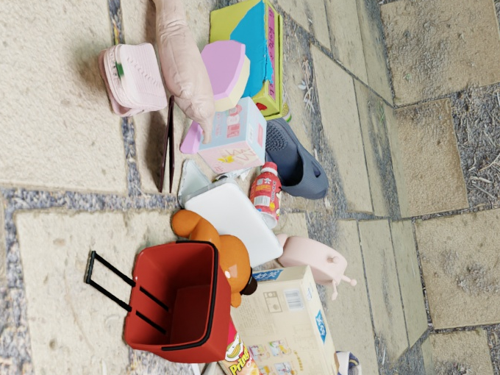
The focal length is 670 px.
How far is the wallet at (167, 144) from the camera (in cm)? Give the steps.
Opposite edges: (172, 95), (165, 188)
Real size across the view ≈ 13.4 cm
Apparent size = √((172 − 165)² + (188 − 95)²) = 93 px
Distance = focal length × real size ÷ apparent size = 670 × 13.4 ÷ 93 = 96.5 cm
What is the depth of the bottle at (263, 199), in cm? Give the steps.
Opposite edges: (273, 162), (269, 227)
Real size across the view ≈ 12.6 cm
Apparent size = √((273 − 269)² + (227 − 162)²) = 65 px
Distance = focal length × real size ÷ apparent size = 670 × 12.6 ÷ 65 = 129.9 cm
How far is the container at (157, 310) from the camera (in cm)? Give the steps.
Opposite edges: (85, 281), (227, 282)
Real size across the view ≈ 18.2 cm
Apparent size = √((227 − 85)² + (282 − 281)²) = 142 px
Distance = focal length × real size ÷ apparent size = 670 × 18.2 ÷ 142 = 85.9 cm
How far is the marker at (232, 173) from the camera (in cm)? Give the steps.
Opposite edges: (212, 179), (249, 172)
Real size across the view ≈ 6.7 cm
Apparent size = √((249 − 212)² + (179 − 172)²) = 38 px
Distance = focal length × real size ÷ apparent size = 670 × 6.7 ÷ 38 = 118.1 cm
